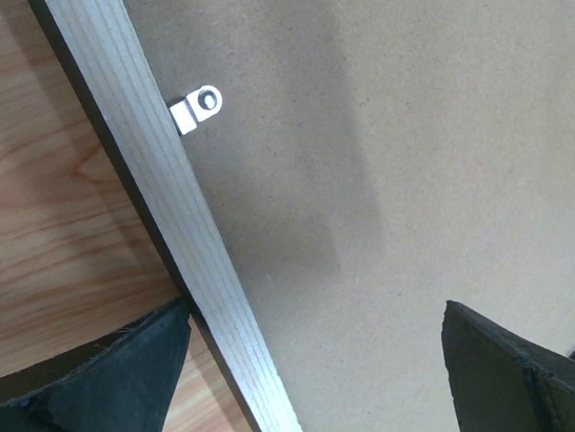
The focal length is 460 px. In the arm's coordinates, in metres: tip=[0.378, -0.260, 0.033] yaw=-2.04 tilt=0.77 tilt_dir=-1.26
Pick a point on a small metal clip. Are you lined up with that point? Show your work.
Small metal clip: pixel (199, 105)
Where the gripper would land if it went straight down: (278, 287)
Gap right in the picture ≈ -0.025 m
Gap up in the picture ≈ 0.063 m
Picture right, in the arm's axes = (cos(yaw), sin(yaw)) = (cos(-2.04), sin(-2.04)) = (-0.452, -0.892)
Picture up, in the arm's axes = (-sin(yaw), cos(yaw)) = (0.892, -0.452)
Move = gap right · picture right + gap up · picture up = -0.025 · (-0.452, -0.892) + 0.063 · (0.892, -0.452) = (0.067, -0.006) m
New position = tip + move = (0.378, -0.260) + (0.067, -0.006) = (0.445, -0.266) m
Distance to move = √(0.067² + (-0.006)²) = 0.067 m
Lined up (within 0.02 m)? 0.067 ≥ 0.02, so no
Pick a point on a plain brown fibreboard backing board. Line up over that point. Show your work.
Plain brown fibreboard backing board: pixel (416, 153)
Where the gripper would land if it went straight down: (278, 287)
Gap right in the picture ≈ 0.066 m
Gap up in the picture ≈ 0.044 m
Picture right, in the arm's axes = (cos(yaw), sin(yaw)) = (cos(-2.04), sin(-2.04)) = (-0.452, -0.892)
Picture up, in the arm's axes = (-sin(yaw), cos(yaw)) = (0.892, -0.452)
Move = gap right · picture right + gap up · picture up = 0.066 · (-0.452, -0.892) + 0.044 · (0.892, -0.452) = (0.009, -0.079) m
New position = tip + move = (0.378, -0.260) + (0.009, -0.079) = (0.387, -0.339) m
Distance to move = √(0.009² + (-0.079)²) = 0.080 m
Lined up to begin with (within 0.02 m)? 0.080 ≥ 0.02, so no
